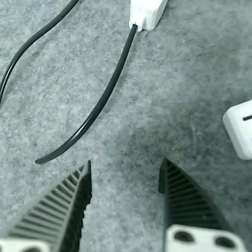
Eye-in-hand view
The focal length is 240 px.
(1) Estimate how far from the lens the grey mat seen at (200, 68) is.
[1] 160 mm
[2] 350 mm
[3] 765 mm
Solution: [1]
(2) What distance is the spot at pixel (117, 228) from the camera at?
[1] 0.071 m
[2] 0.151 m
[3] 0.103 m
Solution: [2]
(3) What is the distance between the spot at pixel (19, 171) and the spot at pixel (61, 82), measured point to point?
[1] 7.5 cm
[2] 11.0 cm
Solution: [1]
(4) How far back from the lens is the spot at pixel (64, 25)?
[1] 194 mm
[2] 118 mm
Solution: [1]
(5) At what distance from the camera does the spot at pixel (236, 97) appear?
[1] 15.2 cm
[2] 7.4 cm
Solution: [1]
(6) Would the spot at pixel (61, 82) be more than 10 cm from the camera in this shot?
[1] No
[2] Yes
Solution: [2]
